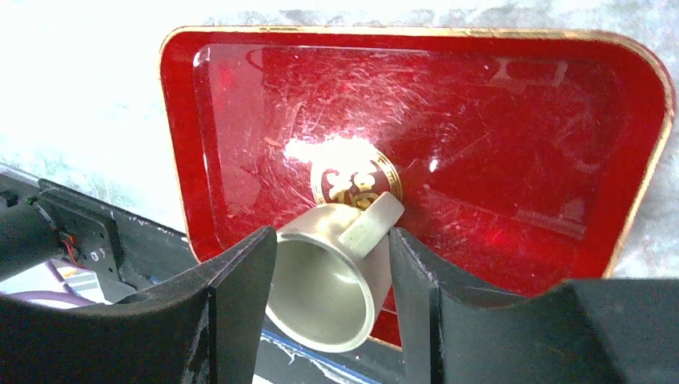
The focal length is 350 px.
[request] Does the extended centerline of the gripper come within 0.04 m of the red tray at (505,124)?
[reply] no
